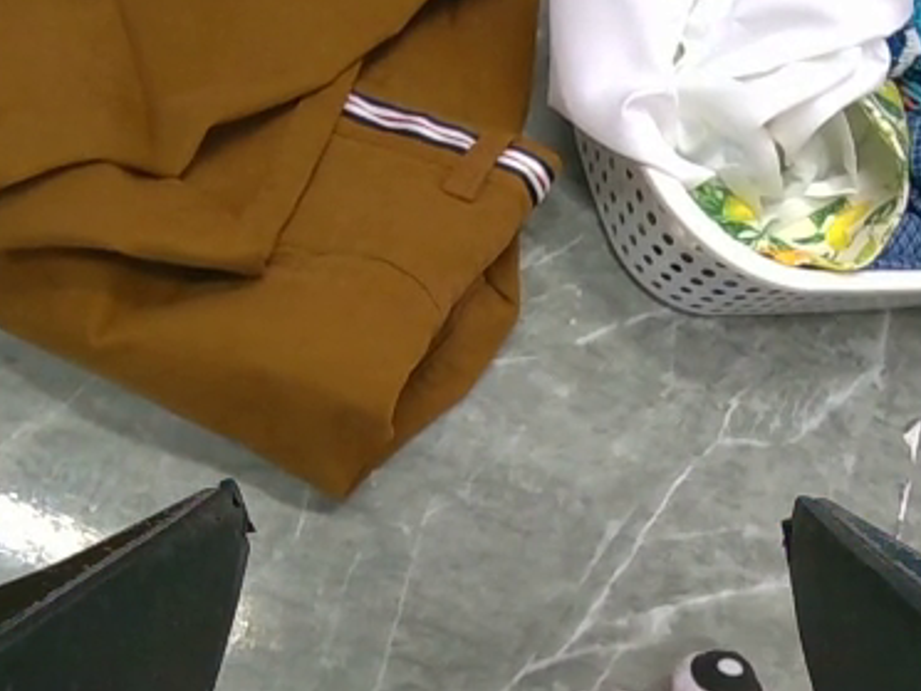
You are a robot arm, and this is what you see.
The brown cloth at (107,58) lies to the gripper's left.
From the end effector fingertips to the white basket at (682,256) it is 11.6 inches.
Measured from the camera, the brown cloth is 12.9 inches away.
